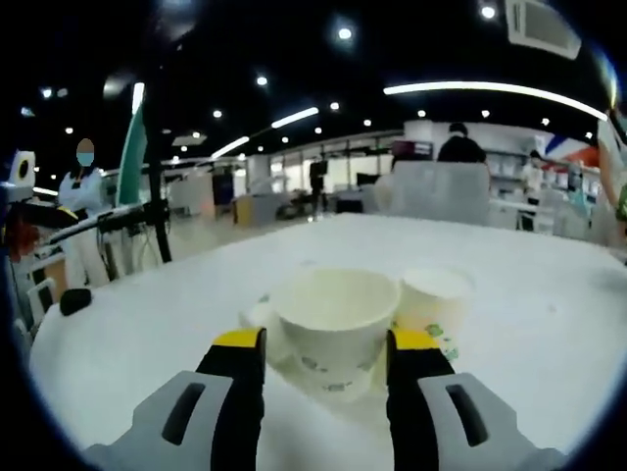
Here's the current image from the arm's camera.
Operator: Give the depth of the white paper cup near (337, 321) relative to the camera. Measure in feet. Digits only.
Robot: 0.3
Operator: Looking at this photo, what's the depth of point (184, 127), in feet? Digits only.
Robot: 11.4
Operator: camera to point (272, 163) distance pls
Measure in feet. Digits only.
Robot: 17.7
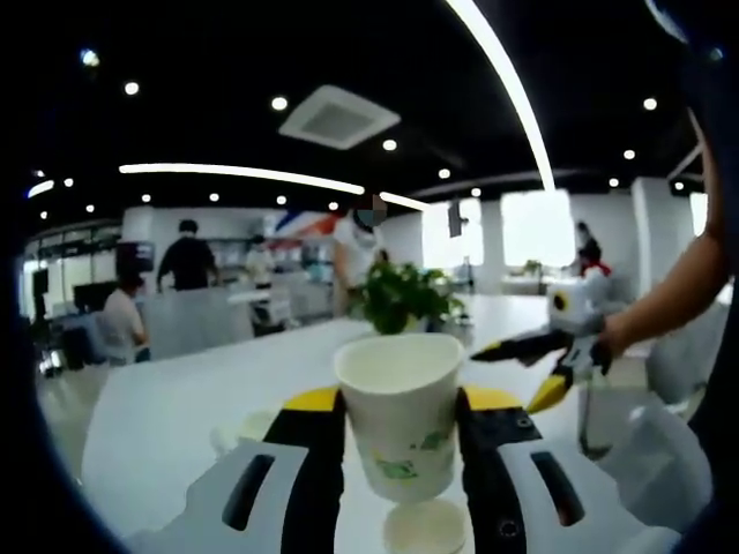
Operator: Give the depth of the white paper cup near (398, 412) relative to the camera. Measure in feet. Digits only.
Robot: 0.3
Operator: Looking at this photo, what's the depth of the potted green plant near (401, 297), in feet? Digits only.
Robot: 2.4
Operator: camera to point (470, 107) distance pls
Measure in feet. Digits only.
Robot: 7.7
